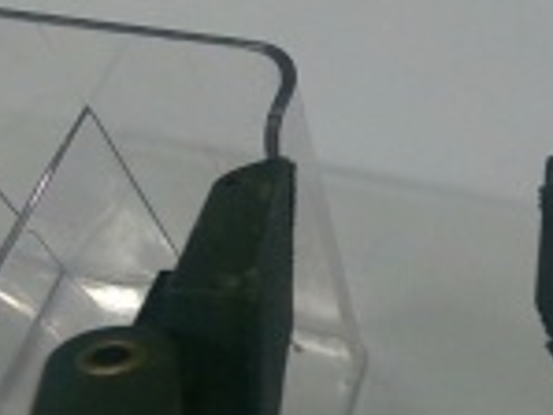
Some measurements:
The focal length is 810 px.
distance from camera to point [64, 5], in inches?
11.1 inches.

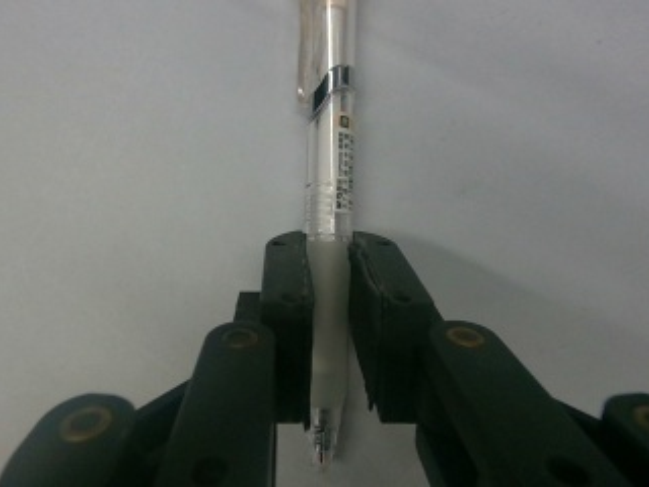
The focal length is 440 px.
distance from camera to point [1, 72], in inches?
5.0 inches.

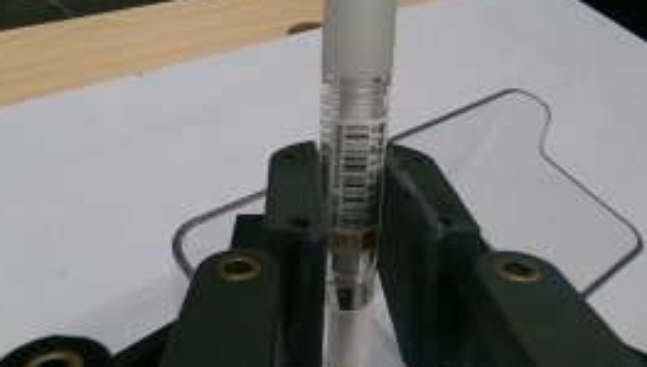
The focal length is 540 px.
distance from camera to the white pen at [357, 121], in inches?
3.9 inches.

